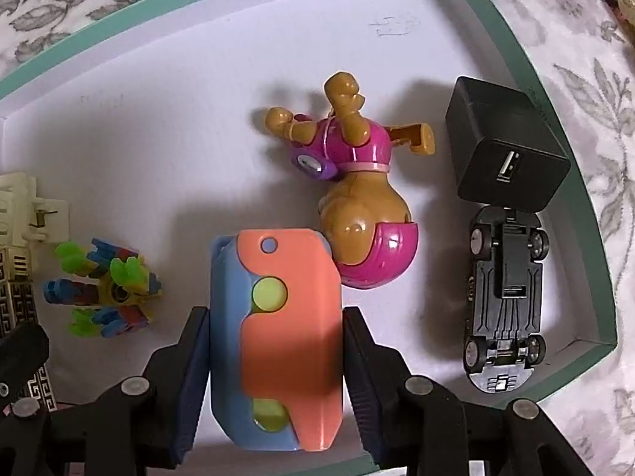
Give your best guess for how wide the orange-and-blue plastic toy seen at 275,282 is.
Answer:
About 39 mm
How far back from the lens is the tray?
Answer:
About 173 mm
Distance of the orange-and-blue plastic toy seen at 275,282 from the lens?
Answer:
About 107 mm
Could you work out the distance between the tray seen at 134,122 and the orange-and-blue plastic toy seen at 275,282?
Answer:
About 118 mm
